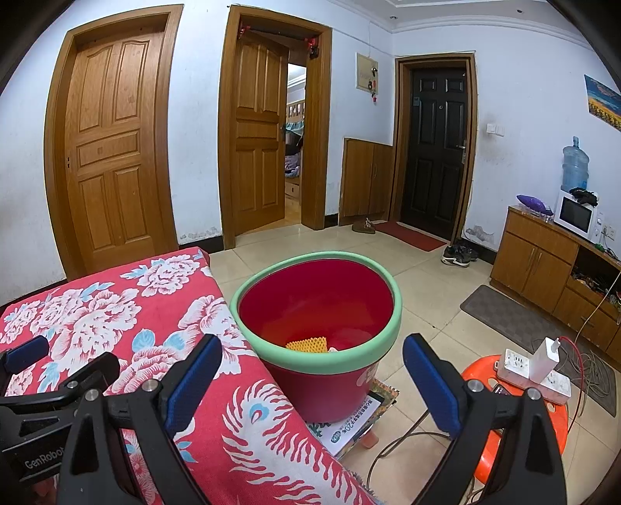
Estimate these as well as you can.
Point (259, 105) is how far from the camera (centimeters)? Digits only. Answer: 173.7
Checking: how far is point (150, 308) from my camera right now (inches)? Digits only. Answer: 10.3
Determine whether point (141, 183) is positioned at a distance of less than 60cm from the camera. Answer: no
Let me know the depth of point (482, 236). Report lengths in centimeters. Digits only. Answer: 177.0
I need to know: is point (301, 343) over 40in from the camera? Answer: no
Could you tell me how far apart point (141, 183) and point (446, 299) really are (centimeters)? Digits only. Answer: 220.3
